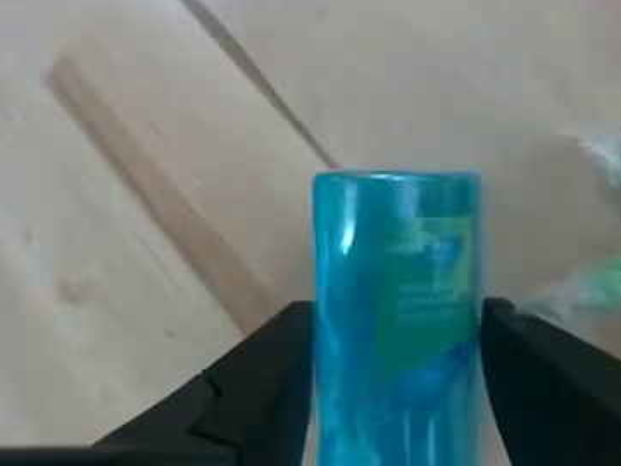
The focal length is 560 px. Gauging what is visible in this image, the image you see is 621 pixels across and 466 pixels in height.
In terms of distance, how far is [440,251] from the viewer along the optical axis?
3.79 inches

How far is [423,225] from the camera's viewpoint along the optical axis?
3.75 inches

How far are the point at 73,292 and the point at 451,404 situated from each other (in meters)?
0.11

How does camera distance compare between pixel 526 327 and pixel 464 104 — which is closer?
pixel 526 327

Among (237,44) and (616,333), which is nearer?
(616,333)

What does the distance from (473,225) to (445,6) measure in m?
0.05

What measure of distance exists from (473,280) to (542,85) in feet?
0.14

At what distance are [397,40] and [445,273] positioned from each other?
5.4 cm

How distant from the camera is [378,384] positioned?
97 mm

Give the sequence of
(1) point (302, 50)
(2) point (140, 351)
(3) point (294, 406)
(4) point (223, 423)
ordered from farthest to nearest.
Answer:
(2) point (140, 351), (1) point (302, 50), (3) point (294, 406), (4) point (223, 423)

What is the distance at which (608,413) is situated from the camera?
63mm

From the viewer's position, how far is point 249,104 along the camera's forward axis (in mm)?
135

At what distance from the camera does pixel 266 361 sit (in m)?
0.08

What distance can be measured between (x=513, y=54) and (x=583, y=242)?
0.04 m

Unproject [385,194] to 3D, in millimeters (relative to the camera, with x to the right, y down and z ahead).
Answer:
(13, -7, 95)

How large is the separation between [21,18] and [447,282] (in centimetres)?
13.8

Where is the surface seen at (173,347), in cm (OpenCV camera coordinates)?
(-3.5, 2.9, 14.7)

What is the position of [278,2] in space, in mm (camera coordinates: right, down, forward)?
(-7, -53, 130)

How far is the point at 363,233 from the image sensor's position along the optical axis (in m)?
0.10

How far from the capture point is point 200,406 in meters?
0.07

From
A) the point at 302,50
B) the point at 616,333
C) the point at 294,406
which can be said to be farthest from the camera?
the point at 302,50

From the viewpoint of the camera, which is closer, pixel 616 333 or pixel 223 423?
pixel 223 423

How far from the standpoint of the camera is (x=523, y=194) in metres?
0.11
